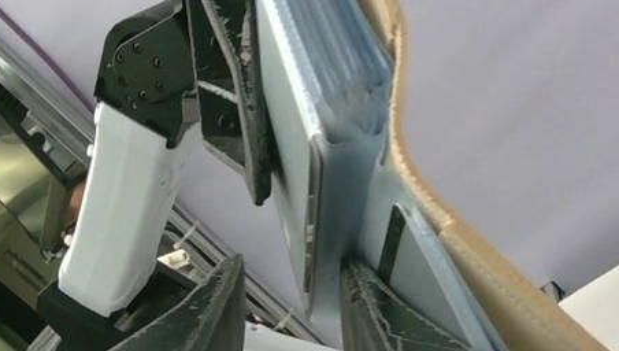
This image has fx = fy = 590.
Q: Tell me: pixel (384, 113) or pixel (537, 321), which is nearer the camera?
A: Pixel (537, 321).
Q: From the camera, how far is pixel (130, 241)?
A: 40.3 centimetres.
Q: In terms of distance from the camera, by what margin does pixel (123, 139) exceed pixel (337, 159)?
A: 23.4 centimetres.
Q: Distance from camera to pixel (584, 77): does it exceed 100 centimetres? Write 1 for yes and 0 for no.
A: 0
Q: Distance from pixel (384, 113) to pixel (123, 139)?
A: 27.1 centimetres.
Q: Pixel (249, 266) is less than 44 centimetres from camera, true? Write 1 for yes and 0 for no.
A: 0
